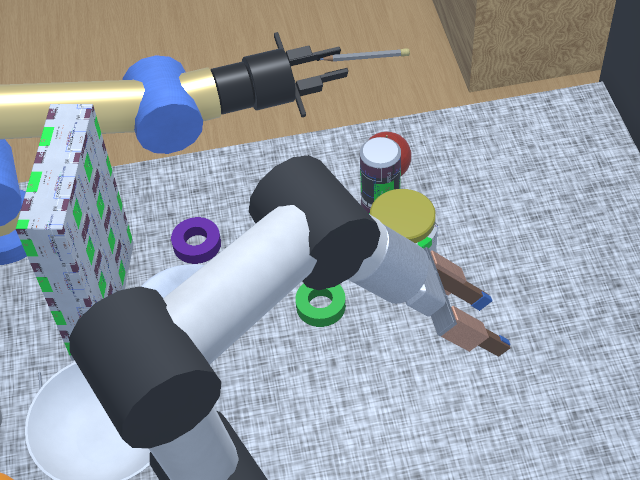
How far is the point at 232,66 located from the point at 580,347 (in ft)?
1.87

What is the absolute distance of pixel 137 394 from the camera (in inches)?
33.11

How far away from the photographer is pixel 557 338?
136.8 cm

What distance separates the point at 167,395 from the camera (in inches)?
33.72

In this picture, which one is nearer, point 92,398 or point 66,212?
point 66,212

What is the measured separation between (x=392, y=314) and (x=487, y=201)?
0.755ft

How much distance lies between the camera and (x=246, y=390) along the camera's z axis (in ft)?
4.40

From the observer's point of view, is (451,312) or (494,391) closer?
(451,312)

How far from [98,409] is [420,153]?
0.58m

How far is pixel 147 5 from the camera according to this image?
296.8 centimetres

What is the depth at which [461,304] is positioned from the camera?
1406 mm

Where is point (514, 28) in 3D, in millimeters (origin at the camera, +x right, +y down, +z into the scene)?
(457, -497, 2563)

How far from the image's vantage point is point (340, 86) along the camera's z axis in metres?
2.74

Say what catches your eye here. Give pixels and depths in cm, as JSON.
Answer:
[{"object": "box", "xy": [74, 217], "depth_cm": 121.1}, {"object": "can", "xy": [379, 169], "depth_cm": 138.6}]

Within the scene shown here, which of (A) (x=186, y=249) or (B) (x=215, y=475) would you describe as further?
(A) (x=186, y=249)

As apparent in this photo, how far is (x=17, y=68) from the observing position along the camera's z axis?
2.84m

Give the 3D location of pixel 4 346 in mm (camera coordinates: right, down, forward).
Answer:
(-404, 136, 1398)

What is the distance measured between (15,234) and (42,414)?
0.28 m
